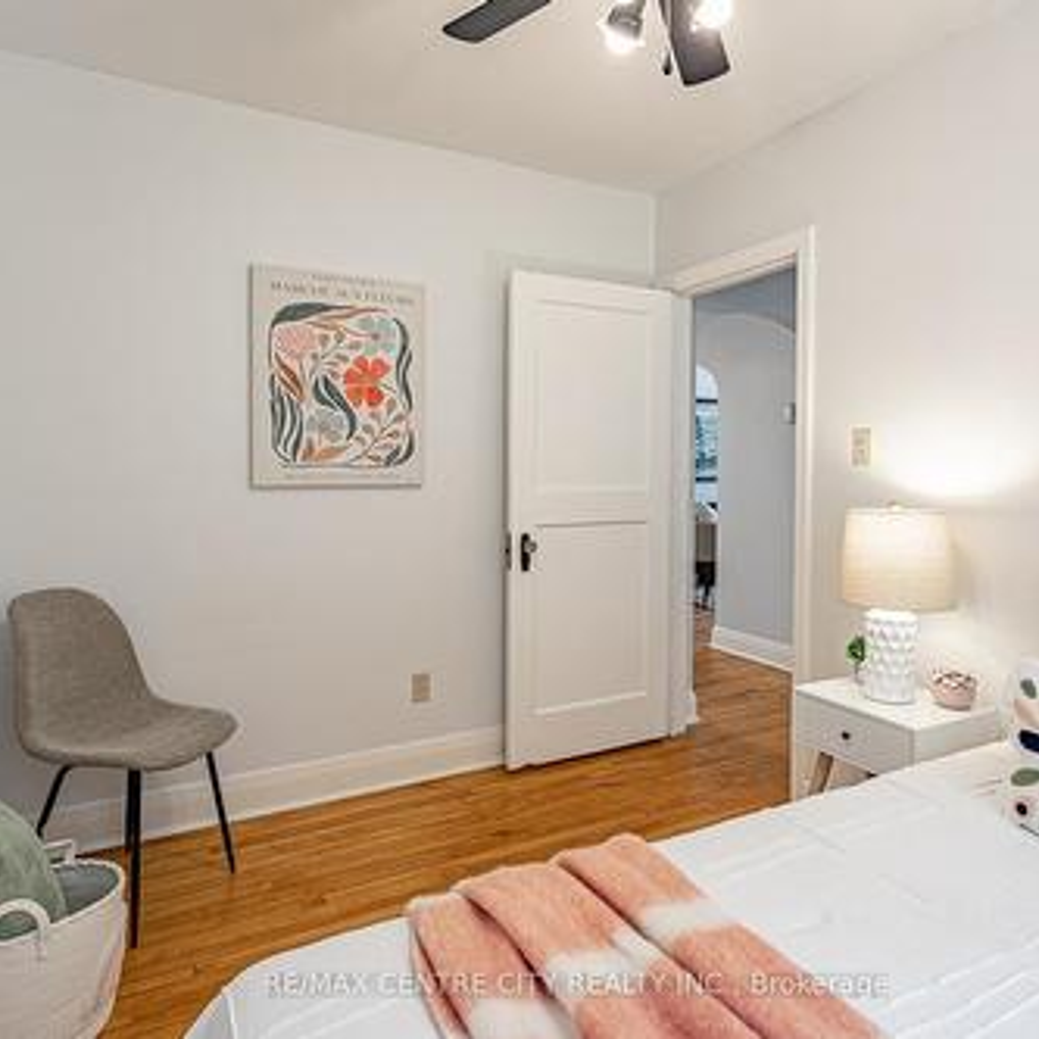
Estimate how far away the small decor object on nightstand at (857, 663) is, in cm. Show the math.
Edge pixels: (860, 634), (860, 685)
True size ~ 15.5 cm
Size in pixels = 685 - 634 = 51 px
Focal length ~ 790 px
Depth = focal length * true size / size in pixels = 790 * 15.5 / 51 = 240.1 cm
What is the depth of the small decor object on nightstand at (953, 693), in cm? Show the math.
Edge pixels: (931, 690), (977, 690)
True size ~ 13.0 cm
Size in pixels = 977 - 931 = 46 px
Depth = focal length * true size / size in pixels = 790 * 13.0 / 46 = 223.3 cm
